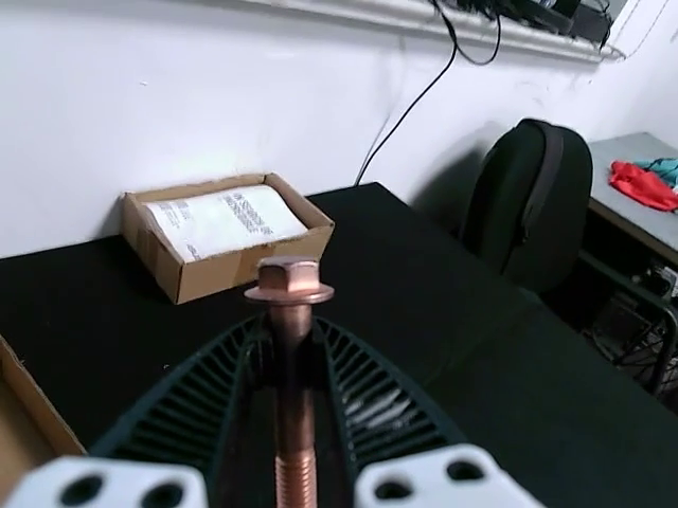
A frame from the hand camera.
What's the z-distance of the copper bolt at pixel (291, 414) from the camera, in cm? -> The copper bolt at pixel (291, 414) has a depth from the camera of 12.9 cm.
how far away is the spot at pixel (489, 297) from the camera in this shot
(in cm) -> Looking through the camera, the spot at pixel (489, 297) is about 61.3 cm away.
Is the spot at pixel (117, 471) in excess of 4.6 cm from the lens? Write 1 for yes and 0 for no. -> 1
